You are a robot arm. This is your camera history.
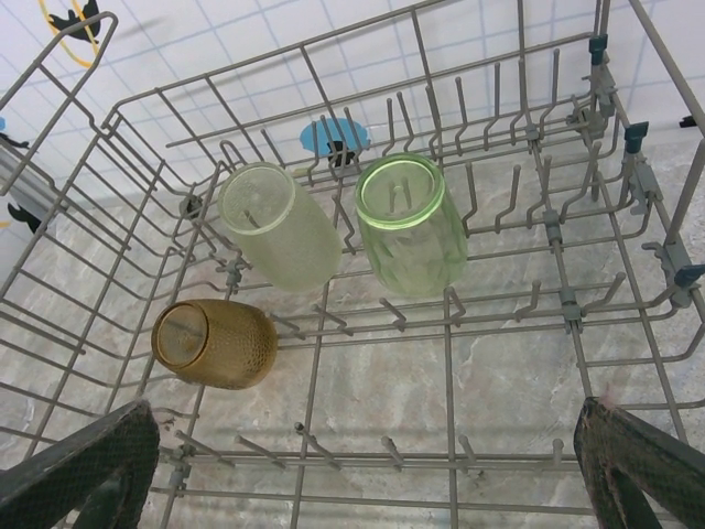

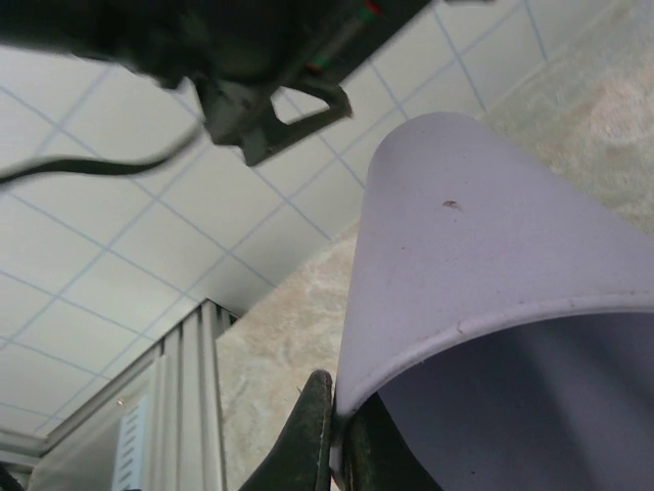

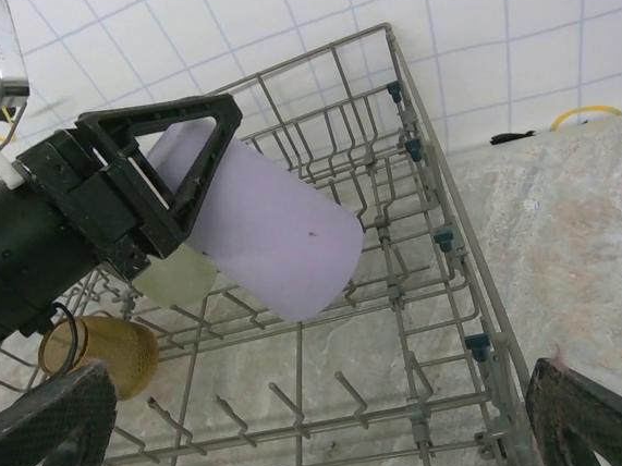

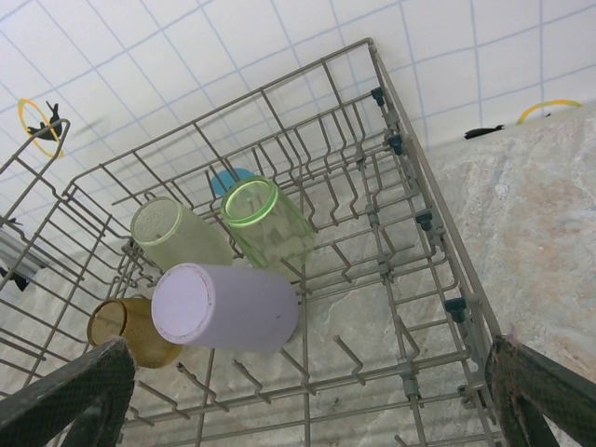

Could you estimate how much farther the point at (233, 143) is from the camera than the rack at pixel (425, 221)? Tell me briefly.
Around 0.286 metres, I think.
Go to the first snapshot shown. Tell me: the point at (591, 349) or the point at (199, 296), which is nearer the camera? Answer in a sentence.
I'd say the point at (591, 349).
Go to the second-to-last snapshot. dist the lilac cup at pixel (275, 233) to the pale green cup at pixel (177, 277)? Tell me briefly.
Approximately 0.205 metres.
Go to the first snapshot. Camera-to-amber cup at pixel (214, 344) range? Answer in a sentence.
I'd say 0.307 metres.
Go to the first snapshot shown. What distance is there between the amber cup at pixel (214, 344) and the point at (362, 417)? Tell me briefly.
About 0.133 metres, straight-line.
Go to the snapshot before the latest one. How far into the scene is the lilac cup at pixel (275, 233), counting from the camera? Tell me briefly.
Somewhere near 0.234 metres.
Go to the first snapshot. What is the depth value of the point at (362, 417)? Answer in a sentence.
It's 0.350 metres away.
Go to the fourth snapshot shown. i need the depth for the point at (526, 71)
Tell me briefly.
Maybe 0.442 metres.
